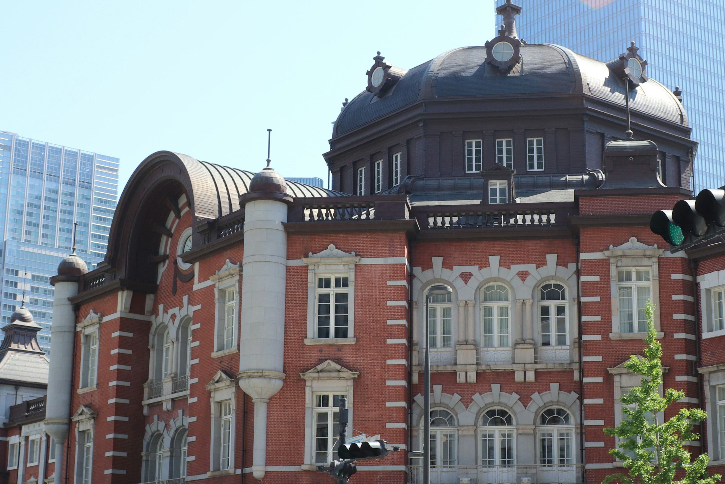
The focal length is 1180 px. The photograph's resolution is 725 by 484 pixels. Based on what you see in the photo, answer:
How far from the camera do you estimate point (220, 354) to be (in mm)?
40491

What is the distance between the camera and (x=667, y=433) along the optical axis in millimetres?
30121

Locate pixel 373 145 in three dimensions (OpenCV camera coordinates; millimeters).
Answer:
(459, -4001, 49045)

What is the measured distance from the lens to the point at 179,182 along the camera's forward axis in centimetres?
4583

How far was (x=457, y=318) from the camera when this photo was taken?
38.6 metres

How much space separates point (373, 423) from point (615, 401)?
7.51m

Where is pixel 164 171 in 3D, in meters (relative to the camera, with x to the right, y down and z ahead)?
(-7.60, -2.73, 45.95)

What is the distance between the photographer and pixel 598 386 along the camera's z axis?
3624 cm

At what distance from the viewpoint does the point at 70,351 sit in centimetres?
5025

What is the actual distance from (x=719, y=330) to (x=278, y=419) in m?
14.1

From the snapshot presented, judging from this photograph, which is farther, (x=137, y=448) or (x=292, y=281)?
(x=137, y=448)

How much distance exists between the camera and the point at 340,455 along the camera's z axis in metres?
25.1

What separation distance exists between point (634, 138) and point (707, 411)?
14.1 m

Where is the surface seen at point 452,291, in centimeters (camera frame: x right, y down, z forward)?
(296, 164, 3890)

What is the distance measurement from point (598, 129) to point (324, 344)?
15.0 metres

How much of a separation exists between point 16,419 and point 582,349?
4018 cm

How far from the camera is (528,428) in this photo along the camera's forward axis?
1474 inches

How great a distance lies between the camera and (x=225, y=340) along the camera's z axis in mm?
40760

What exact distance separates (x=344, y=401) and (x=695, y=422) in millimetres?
11943

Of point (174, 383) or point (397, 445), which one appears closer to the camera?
point (397, 445)

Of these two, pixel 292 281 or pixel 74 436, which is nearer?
pixel 292 281
